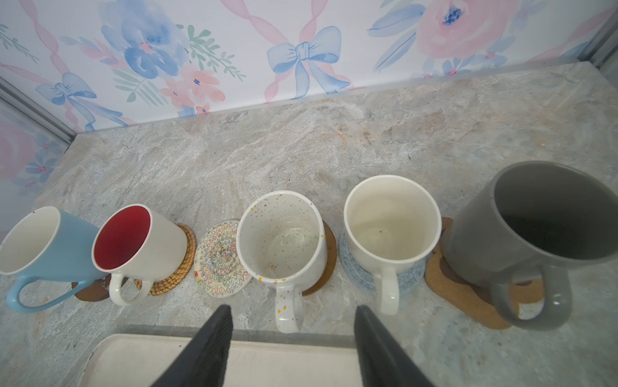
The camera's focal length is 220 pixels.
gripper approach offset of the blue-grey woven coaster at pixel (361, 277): 14cm.
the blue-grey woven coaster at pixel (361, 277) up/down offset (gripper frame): Down: 12cm.
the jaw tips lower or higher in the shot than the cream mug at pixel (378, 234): Lower.
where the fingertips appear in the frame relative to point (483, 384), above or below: Above.
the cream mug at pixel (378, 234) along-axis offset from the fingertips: 17cm.
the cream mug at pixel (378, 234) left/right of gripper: Right.
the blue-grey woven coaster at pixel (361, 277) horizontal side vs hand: Right.
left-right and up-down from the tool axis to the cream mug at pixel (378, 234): Right: 12cm / down: 9cm.
